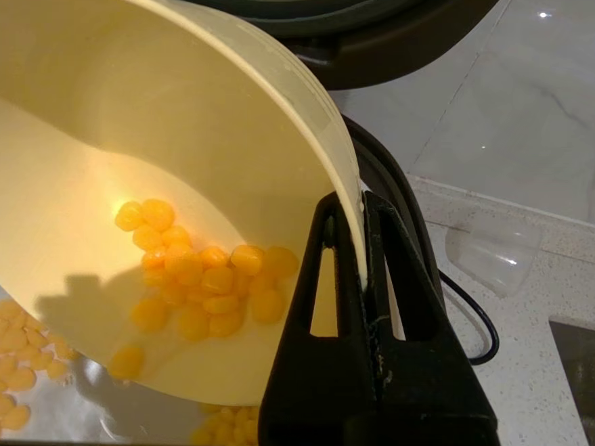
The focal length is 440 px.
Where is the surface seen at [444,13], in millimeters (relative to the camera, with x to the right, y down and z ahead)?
(80, -113, 232)

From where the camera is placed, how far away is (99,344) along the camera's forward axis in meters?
0.168

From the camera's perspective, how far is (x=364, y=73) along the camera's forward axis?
27.1 centimetres

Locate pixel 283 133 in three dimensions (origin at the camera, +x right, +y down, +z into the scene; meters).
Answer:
(-0.005, -0.031, 0.150)

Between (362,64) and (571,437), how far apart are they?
0.350 m

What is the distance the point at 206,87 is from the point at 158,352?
0.336ft

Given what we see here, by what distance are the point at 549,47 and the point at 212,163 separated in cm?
34.0

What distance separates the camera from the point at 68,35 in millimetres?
126

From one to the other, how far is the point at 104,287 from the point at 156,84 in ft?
0.263

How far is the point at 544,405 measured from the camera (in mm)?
370

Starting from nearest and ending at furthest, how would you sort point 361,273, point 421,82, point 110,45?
1. point 361,273
2. point 110,45
3. point 421,82

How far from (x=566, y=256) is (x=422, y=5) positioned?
1.392 feet

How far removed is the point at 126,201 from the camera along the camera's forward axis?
0.594 ft

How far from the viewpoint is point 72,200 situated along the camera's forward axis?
0.168 metres

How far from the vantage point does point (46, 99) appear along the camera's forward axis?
0.477ft

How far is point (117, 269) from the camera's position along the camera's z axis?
0.176 m

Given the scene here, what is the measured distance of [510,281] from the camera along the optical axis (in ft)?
1.490

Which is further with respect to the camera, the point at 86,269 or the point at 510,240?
the point at 510,240

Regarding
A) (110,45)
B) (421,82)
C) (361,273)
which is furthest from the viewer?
(421,82)

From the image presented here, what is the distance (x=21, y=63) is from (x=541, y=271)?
523mm

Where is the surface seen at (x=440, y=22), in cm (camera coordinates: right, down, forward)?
(7.9, -11.1, 23.7)

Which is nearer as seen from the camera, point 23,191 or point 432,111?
point 23,191

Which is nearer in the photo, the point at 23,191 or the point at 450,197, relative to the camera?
the point at 23,191
